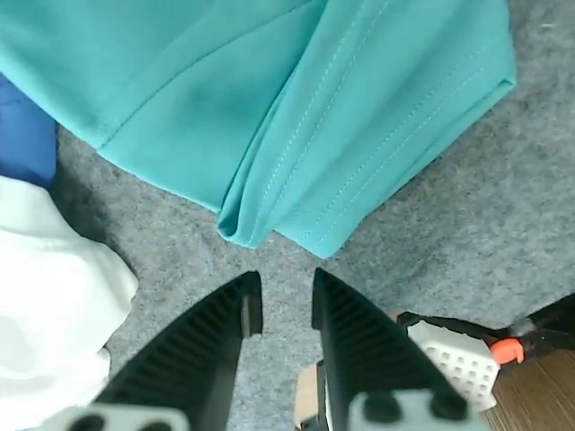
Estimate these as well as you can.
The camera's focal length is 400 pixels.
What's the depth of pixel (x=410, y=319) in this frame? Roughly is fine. About 23 centimetres.
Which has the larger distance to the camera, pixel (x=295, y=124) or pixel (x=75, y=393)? Pixel (x=75, y=393) is the farther one.
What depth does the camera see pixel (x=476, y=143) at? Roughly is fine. That's 18 centimetres.
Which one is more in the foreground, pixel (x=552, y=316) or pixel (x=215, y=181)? Going with pixel (x=215, y=181).
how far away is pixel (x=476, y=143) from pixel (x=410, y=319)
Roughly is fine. ~10 centimetres
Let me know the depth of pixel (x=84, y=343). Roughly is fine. Maybe 16 centimetres.
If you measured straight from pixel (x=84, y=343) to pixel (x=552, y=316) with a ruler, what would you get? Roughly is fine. Roughly 25 centimetres in a straight line.
